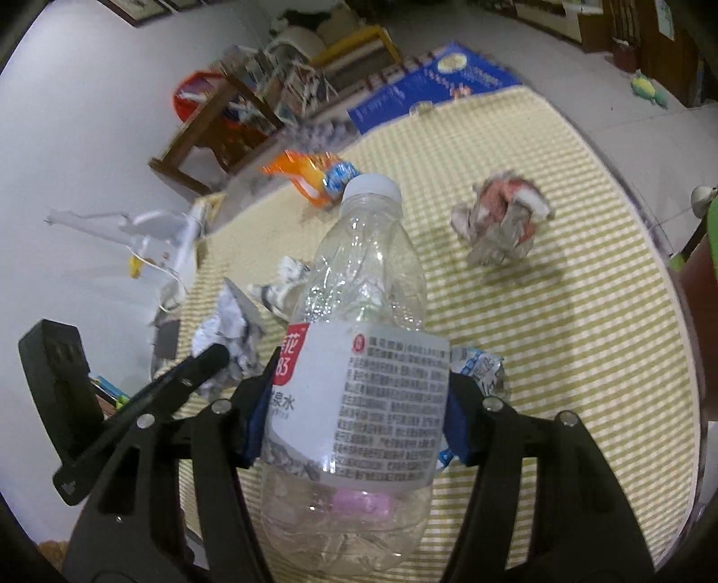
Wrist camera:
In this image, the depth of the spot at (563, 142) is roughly 212 millimeters.
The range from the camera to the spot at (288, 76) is 1197 millimeters.
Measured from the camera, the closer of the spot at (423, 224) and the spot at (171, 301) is the spot at (423, 224).
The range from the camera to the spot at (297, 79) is 1233 millimeters.
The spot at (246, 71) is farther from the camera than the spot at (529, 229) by 814 millimeters.
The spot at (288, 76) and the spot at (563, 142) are 1528 millimeters apart.
